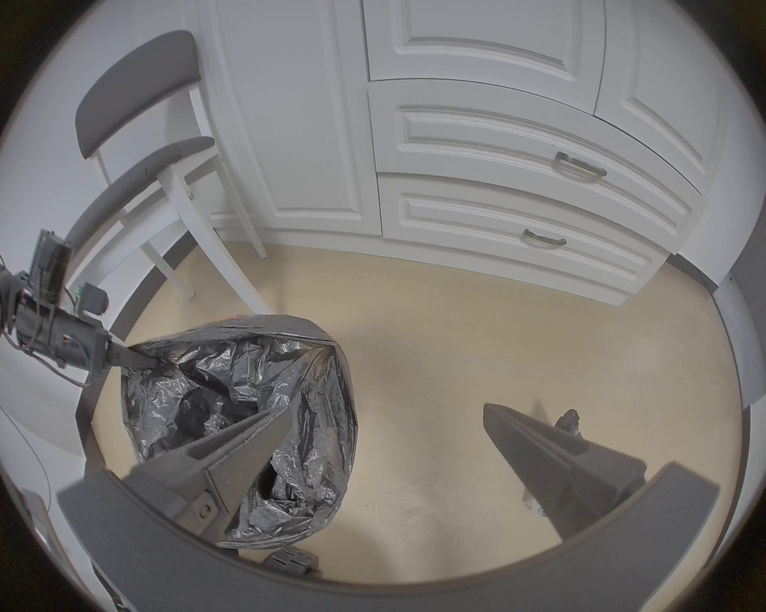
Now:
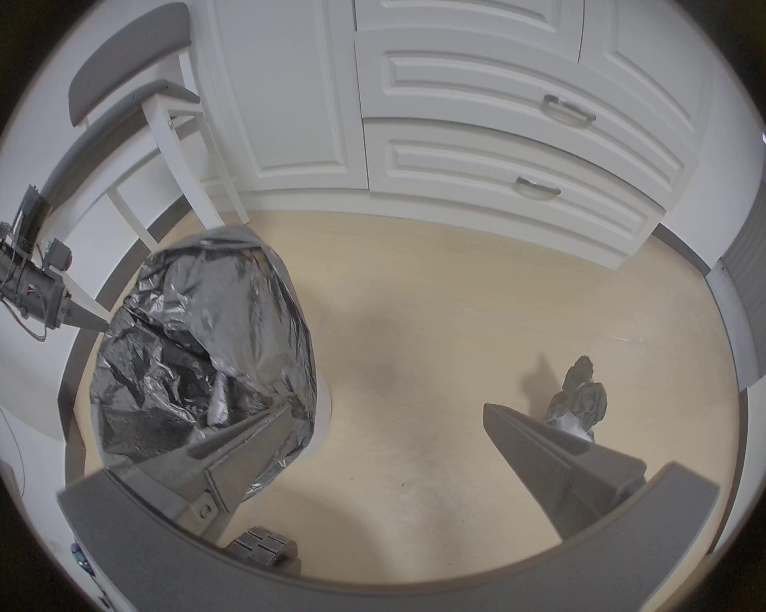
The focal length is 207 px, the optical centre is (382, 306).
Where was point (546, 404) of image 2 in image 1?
hidden
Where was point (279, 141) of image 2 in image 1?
[295, 186]
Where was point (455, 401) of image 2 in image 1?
[456, 443]
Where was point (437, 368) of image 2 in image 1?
[442, 414]
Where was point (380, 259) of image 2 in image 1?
[392, 307]
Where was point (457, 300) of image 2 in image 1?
[463, 349]
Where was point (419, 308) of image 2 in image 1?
[427, 357]
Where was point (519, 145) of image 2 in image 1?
[528, 200]
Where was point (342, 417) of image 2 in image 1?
[359, 455]
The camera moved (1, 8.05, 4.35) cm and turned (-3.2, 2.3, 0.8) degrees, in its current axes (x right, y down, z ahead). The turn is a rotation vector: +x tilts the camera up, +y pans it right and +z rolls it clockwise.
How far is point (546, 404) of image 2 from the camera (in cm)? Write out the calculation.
In image 1: hidden, so can't triangulate
Depth by eye: about 27.9 cm
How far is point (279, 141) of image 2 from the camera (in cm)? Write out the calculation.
In image 1: (295, 186)
Lens distortion: too large to triangulate
Depth by eye: about 40.9 cm
